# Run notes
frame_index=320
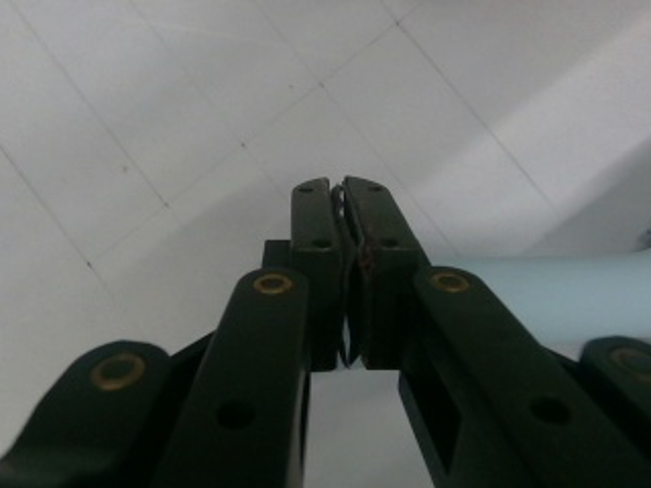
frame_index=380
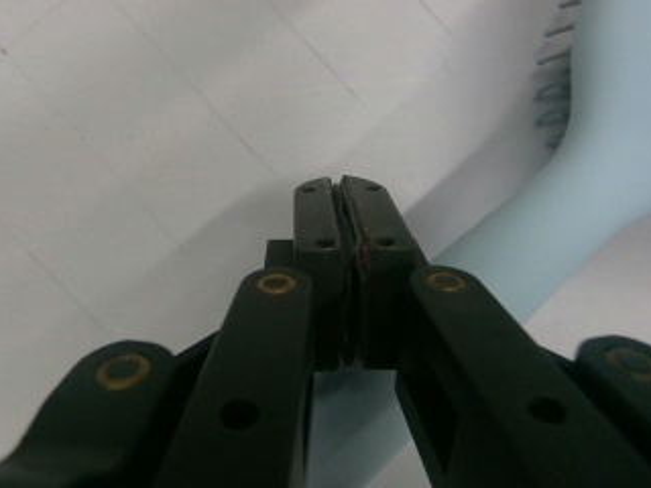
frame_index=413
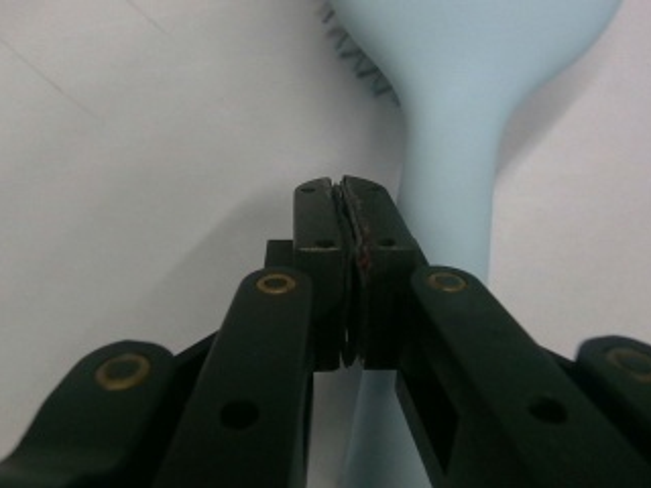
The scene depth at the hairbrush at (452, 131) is 0.086 m.
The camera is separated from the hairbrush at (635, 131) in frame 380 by 0.102 m.
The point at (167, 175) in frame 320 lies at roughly 0.135 m from the camera.
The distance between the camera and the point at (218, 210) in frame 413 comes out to 0.119 m.
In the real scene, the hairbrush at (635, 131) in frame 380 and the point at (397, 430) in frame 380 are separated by 0.086 m, point to point.
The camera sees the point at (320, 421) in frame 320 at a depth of 0.133 m.
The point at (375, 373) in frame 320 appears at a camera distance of 0.134 m.
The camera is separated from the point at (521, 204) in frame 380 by 0.102 m.
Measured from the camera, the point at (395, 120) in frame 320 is 0.136 m away.
